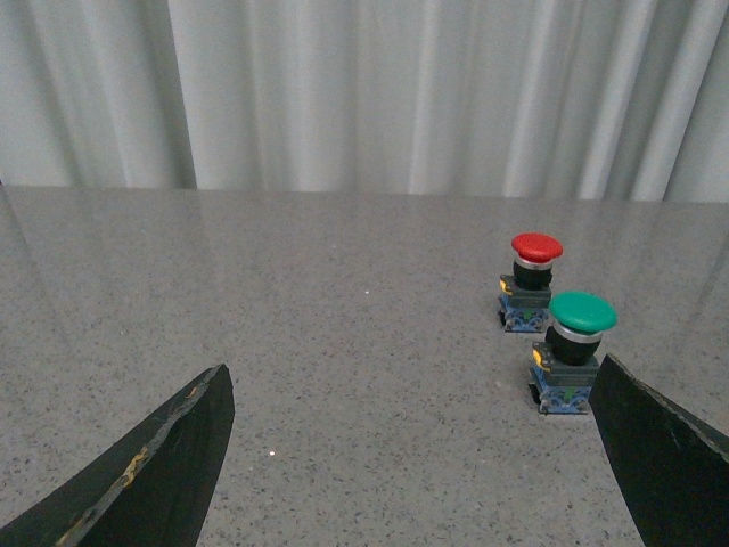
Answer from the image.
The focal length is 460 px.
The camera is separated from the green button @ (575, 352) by two hundred seventy-two millimetres.
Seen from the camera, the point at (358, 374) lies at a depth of three hundred twenty-nine millimetres.
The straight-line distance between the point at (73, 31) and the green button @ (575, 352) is seven hundred ten millimetres.
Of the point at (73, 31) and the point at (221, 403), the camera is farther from the point at (73, 31).
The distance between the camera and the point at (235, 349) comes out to three hundred fifty-three millimetres.
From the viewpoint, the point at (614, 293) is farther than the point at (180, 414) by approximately three hundred fifty-five millimetres.
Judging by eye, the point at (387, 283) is four hundred forty-five millimetres from the camera.
